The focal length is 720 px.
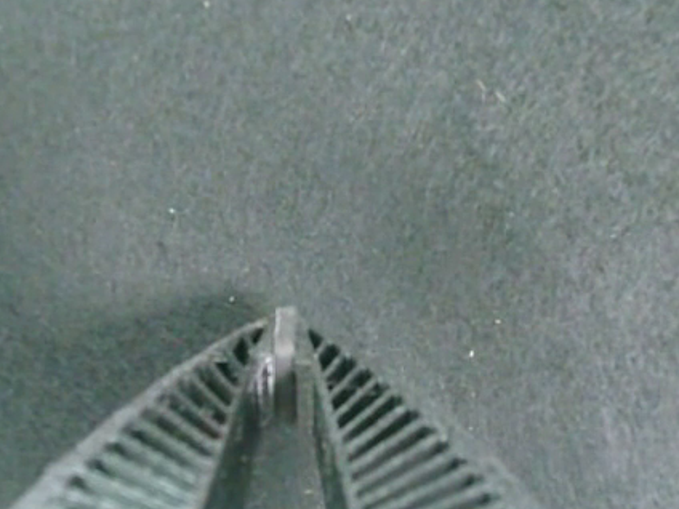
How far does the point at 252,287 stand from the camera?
0.151 meters

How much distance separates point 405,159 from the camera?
14.7cm

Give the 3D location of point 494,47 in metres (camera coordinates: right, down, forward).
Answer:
(0.031, -0.041, 0.144)

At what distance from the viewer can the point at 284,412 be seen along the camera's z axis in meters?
0.129

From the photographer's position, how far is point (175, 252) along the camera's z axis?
153mm

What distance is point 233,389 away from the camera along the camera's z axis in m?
0.112

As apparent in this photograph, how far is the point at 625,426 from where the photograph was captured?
13.6 cm

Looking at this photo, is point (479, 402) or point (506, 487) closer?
point (506, 487)

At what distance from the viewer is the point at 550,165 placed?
14.1 cm

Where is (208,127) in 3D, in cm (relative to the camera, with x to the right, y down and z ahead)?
(-2.8, -2.7, 15.3)

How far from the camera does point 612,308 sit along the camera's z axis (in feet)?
0.453

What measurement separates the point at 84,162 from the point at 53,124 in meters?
0.011

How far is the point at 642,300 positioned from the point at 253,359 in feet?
0.244

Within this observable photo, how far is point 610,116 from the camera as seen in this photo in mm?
139

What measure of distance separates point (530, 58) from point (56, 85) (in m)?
0.101

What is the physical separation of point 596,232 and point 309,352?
0.062m

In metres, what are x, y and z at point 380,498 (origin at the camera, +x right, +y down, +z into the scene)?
(0.005, 0.030, 0.090)

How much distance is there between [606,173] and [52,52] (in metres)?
0.120

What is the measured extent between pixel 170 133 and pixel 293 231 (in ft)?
0.111

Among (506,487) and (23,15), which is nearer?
(506,487)

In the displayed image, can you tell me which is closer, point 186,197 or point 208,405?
point 208,405
